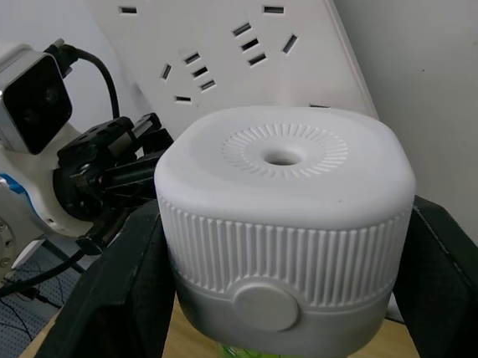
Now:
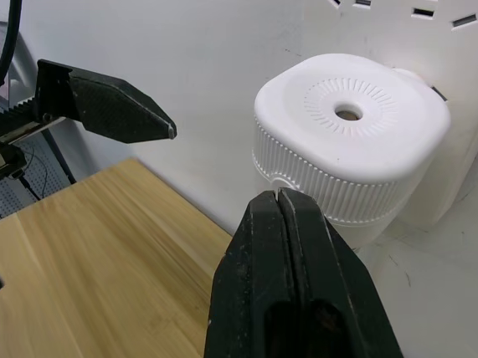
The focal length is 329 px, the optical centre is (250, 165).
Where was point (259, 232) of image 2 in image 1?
on the gripper
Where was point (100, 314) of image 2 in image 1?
out of view
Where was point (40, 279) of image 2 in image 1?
out of view
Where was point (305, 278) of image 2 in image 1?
on the gripper
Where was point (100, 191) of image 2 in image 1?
hidden
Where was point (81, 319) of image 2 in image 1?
out of view
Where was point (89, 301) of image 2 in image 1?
out of view
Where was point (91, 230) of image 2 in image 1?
hidden
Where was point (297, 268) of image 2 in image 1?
on the gripper
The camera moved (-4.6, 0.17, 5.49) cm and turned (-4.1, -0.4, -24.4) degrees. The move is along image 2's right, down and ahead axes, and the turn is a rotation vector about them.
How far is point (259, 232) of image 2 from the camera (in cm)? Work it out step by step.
In image 1: it moves with the camera, so can't triangulate
Estimated depth: about 7.1 cm
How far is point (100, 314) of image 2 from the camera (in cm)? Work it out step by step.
In image 1: out of view, so can't triangulate
Estimated depth: about 35.8 cm
